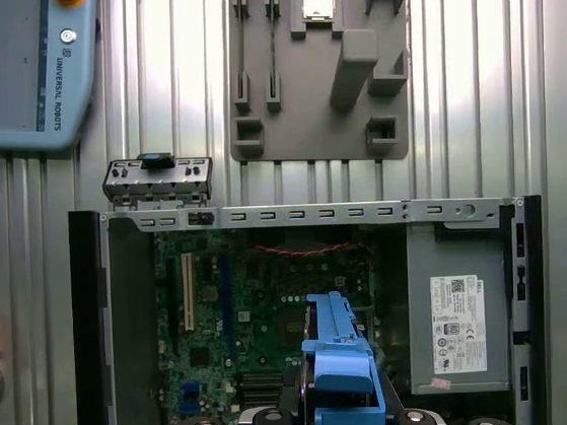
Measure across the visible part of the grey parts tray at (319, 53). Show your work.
True size ≈ 20.0 cm
Edges: (230, 73), (406, 71)
Size in the image = √((406 - 230)² + (73 - 71)²) = 176 px
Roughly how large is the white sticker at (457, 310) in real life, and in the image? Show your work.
True size ≈ 7.8 cm
Edges: (456, 275), (461, 373)
Size in the image = √((461 - 456)² + (373 - 275)²) = 98 px
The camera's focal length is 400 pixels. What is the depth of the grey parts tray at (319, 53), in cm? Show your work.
Depth = focal length × true size / size in the image = 400 × 20.0 / 176 = 45.5 cm
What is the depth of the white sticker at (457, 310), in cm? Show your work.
Depth = focal length × true size / size in the image = 400 × 7.8 / 98 = 31.8 cm
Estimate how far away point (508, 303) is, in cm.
31.5
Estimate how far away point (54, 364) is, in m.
0.47
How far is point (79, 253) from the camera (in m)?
0.30
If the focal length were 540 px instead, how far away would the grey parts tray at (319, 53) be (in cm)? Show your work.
Depth = focal length × true size / size in the image = 540 × 20.0 / 176 = 61.4 cm
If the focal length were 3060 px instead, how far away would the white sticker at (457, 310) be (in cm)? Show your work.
Depth = focal length × true size / size in the image = 3060 × 7.8 / 98 = 243.6 cm
